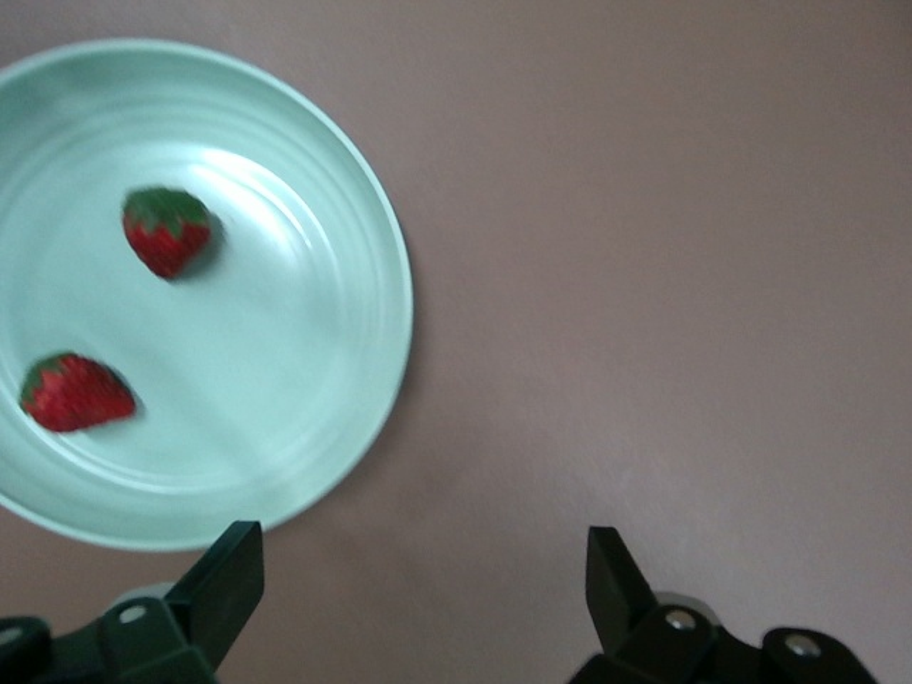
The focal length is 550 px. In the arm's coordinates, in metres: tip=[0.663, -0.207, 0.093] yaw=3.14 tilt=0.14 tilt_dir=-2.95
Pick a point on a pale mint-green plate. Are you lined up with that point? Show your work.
Pale mint-green plate: at (261, 362)
Going straight down, the gripper lands at: (411, 469)
Offset right in the picture ≈ -0.065 m
Offset up in the picture ≈ 0.053 m
Picture right, in the arm's axes = (cos(yaw), sin(yaw)) = (cos(3.14), sin(3.14)) = (-1.000, 0.002)
Picture up, in the arm's axes = (-sin(yaw), cos(yaw)) = (-0.002, -1.000)
Move = offset right × picture right + offset up × picture up = -0.065 × (-1.000, 0.002) + 0.053 × (-0.002, -1.000) = (0.065, -0.053) m
Goal = tip + move = (0.663, -0.207) + (0.065, -0.053) = (0.728, -0.260) m
Distance to move = √(0.065² + (-0.053)²) = 0.084 m
Lined up (within 0.02 m)? 0.084 ≥ 0.02, so no
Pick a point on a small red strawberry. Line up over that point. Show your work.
Small red strawberry: at (71, 392)
Going straight down, the gripper lands at: (411, 469)
Offset right in the picture ≈ -0.133 m
Offset up in the picture ≈ 0.045 m
Picture right, in the arm's axes = (cos(yaw), sin(yaw)) = (cos(3.14), sin(3.14)) = (-1.000, 0.002)
Picture up, in the arm's axes = (-sin(yaw), cos(yaw)) = (-0.002, -1.000)
Move = offset right × picture right + offset up × picture up = -0.133 × (-1.000, 0.002) + 0.045 × (-0.002, -1.000) = (0.133, -0.045) m
Goal = tip + move = (0.663, -0.207) + (0.133, -0.045) = (0.796, -0.252) m
Distance to move = √(0.133² + (-0.045)²) = 0.140 m
Lined up already (within 0.02 m)? 0.140 ≥ 0.02, so no
